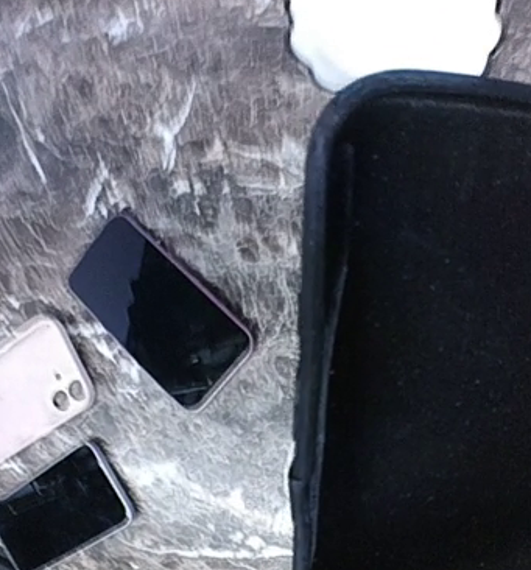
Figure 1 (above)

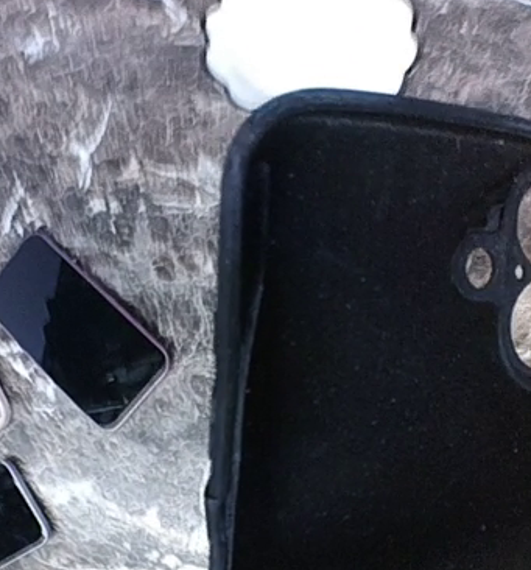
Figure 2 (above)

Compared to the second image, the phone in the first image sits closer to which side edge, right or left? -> Right.
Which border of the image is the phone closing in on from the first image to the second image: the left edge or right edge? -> Left edge.
